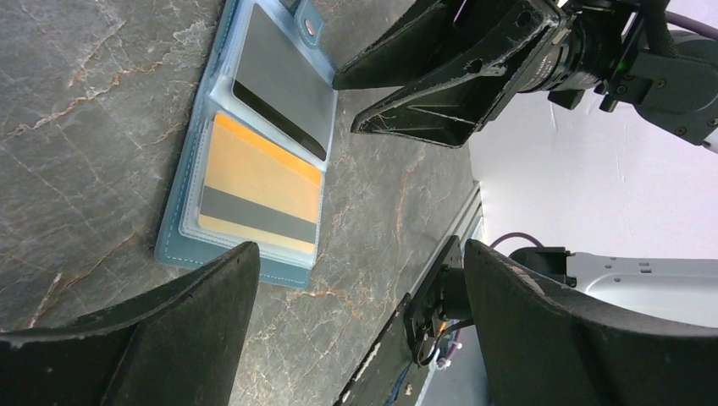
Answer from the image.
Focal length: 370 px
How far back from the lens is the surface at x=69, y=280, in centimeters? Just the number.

12.4

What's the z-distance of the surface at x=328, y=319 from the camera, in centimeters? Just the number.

25.9

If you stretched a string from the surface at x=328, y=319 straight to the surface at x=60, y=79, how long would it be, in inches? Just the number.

7.9

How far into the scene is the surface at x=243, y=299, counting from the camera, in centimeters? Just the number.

12.7

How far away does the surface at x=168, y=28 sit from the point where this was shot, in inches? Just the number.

6.2

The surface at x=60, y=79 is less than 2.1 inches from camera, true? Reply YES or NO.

NO

